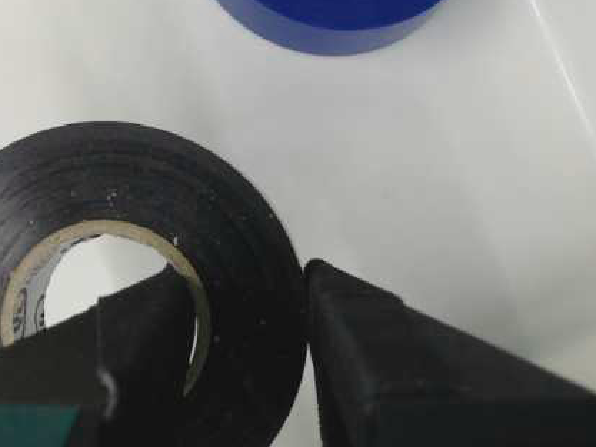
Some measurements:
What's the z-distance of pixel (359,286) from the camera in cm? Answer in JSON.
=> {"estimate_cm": 13.7}
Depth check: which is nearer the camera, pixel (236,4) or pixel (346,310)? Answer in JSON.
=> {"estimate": "pixel (346,310)"}
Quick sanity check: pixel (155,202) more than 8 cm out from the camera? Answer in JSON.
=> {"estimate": true}
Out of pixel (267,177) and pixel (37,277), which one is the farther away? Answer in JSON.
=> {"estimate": "pixel (267,177)"}
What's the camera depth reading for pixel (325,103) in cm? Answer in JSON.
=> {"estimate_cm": 23.8}
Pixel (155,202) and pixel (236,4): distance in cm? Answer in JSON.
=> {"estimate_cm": 9.8}
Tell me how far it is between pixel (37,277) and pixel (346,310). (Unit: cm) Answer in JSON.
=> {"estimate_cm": 5.6}
